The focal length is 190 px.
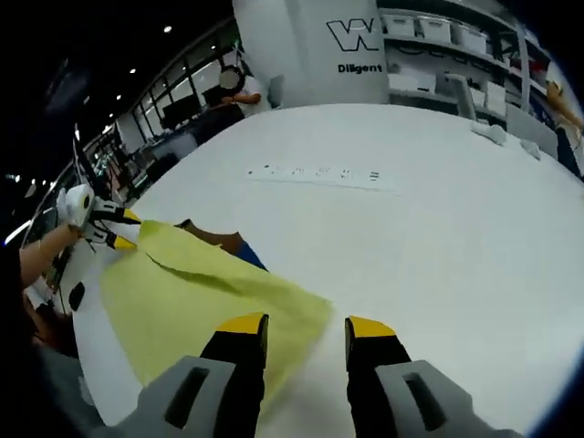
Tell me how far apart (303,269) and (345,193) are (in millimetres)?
125

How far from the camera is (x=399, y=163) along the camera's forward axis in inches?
11.19

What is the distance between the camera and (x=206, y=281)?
0.629 ft

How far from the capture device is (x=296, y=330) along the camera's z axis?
5.52 inches

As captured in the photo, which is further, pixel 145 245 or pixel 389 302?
pixel 145 245

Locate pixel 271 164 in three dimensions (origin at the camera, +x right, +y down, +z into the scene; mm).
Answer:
(-62, -127, 365)

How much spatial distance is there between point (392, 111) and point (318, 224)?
1.906 ft

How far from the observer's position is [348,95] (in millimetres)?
1888

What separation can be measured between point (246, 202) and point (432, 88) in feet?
6.728

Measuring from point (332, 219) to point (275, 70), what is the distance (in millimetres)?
2374

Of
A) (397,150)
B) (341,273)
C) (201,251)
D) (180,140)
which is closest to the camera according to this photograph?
(341,273)

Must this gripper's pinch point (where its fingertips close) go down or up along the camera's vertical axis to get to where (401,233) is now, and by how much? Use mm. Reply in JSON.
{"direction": "up", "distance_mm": 50}

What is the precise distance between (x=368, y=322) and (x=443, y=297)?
0.101m

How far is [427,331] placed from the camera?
0.115 meters

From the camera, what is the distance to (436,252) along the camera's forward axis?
0.162m

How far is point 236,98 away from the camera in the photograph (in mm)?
1459

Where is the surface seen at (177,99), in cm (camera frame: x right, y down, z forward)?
(-288.0, -298.3, 297.1)

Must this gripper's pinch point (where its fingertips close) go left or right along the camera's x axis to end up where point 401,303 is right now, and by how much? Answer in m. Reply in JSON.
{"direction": "right", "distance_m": 0.073}

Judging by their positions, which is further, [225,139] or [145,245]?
[225,139]

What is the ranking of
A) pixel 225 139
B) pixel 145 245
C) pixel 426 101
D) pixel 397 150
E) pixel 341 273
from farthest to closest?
1. pixel 426 101
2. pixel 225 139
3. pixel 397 150
4. pixel 145 245
5. pixel 341 273

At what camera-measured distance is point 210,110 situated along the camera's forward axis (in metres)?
1.777

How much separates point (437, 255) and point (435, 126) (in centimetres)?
47.2

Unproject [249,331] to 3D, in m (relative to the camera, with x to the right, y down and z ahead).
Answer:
(-0.025, 0.050, 0.081)

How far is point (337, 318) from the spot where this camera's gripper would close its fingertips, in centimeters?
3.1

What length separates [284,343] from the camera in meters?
0.134

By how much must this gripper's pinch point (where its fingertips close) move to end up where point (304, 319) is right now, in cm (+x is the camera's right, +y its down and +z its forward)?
(-1.0, 1.9, 1.6)

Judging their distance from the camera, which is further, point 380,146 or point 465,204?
point 380,146
